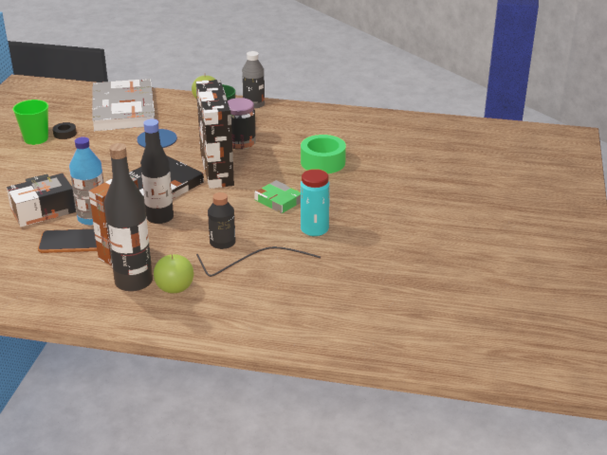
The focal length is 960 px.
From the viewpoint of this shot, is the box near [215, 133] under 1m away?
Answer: No.
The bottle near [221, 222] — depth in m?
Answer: 1.96
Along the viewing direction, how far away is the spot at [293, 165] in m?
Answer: 2.29
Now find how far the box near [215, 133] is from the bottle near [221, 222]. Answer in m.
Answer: 0.26
